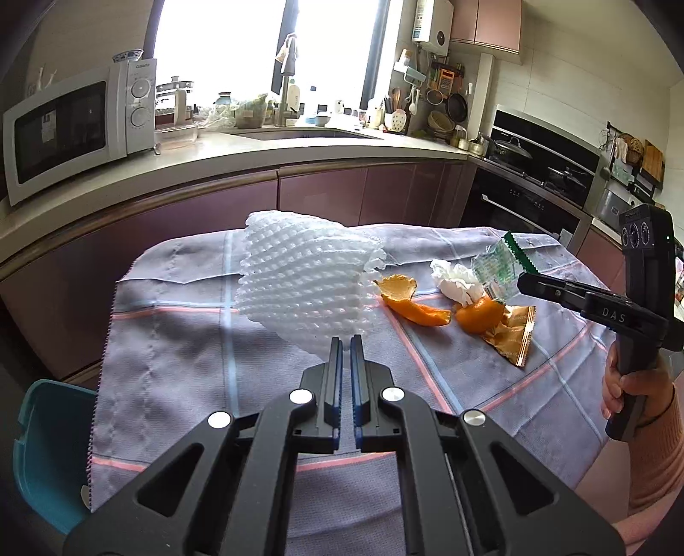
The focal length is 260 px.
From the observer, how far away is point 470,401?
0.195 metres

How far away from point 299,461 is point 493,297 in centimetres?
22.5

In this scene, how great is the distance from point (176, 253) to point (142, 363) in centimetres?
16.3

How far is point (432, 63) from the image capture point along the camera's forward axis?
1.500m

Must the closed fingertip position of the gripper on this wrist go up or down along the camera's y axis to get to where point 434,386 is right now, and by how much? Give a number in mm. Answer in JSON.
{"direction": "down", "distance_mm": 62}

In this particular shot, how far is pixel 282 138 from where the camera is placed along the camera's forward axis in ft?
3.273

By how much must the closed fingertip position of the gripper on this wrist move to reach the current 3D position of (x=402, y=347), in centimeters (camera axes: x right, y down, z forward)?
(5.5, 3.3, 11.0)

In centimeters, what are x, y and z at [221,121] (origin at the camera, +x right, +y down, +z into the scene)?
(-46.4, -58.2, 78.9)

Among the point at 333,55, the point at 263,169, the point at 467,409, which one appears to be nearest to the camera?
the point at 467,409

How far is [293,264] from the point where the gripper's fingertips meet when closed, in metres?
0.050

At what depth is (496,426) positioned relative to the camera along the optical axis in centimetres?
6.0

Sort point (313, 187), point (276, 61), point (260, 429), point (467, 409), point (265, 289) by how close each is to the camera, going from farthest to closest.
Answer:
point (276, 61) → point (313, 187) → point (467, 409) → point (265, 289) → point (260, 429)

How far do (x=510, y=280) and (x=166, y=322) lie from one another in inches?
12.64

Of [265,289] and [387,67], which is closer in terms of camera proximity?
[265,289]

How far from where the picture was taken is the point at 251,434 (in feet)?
0.213

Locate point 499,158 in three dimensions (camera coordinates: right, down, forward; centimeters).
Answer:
(104.4, -78.9, 142.4)

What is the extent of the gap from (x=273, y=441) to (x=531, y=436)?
0.785 ft

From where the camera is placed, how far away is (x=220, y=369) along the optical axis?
7.29 inches

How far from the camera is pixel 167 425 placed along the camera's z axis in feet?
0.438

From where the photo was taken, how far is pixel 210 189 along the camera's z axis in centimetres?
46.8

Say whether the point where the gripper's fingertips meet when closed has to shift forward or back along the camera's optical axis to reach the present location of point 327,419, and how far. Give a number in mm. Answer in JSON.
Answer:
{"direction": "back", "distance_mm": 55}

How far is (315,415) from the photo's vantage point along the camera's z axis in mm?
76

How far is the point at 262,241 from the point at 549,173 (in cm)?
190.3

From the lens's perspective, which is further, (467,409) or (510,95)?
(510,95)

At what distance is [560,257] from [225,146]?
35.24 inches

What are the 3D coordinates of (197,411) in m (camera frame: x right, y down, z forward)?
(-0.106, 0.098, 0.150)
